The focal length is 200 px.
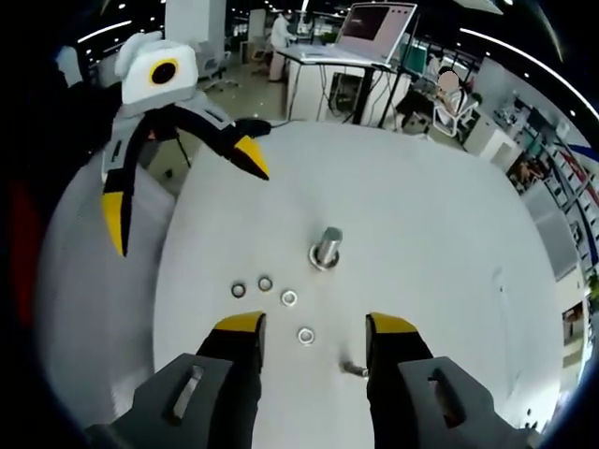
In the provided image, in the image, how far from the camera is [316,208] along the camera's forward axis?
296 millimetres

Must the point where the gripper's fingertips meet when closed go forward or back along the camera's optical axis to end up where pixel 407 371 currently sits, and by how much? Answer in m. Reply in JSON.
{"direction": "back", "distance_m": 0.076}

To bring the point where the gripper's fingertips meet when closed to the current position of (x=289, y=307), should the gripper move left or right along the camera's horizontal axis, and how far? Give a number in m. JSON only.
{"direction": "left", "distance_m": 0.025}

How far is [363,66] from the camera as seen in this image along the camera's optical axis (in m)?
0.374

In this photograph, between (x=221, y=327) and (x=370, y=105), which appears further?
(x=370, y=105)

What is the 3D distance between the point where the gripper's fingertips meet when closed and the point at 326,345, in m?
0.097

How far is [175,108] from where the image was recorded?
0.481 feet

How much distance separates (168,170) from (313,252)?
164.8 centimetres

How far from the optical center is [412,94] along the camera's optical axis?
1437 mm

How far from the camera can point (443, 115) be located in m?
1.353

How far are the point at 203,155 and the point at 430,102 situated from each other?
205.8 centimetres

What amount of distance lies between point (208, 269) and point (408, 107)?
2162 mm

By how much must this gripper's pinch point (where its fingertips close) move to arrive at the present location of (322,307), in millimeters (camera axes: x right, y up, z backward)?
(13, -30, -92)

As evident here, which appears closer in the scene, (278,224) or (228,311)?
(228,311)

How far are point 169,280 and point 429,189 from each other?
48.7 centimetres

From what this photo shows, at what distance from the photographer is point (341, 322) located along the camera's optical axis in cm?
20.9

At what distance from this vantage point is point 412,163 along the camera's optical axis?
15.87 inches

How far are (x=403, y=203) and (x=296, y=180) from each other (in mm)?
194

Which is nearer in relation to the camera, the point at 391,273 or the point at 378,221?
the point at 391,273

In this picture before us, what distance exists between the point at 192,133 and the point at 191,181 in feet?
0.508

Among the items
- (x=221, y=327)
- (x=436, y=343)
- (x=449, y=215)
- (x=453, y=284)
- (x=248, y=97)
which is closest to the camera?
(x=221, y=327)

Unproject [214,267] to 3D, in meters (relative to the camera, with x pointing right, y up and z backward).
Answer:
(-0.118, -0.050, -0.228)

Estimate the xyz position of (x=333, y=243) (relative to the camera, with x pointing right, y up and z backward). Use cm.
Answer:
(2.5, -1.5, -19.4)

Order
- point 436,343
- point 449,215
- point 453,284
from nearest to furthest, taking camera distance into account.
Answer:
point 436,343 < point 453,284 < point 449,215

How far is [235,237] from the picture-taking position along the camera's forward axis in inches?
10.06

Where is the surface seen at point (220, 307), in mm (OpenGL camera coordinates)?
(-102, -92, -203)

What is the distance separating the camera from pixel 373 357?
6.9 centimetres
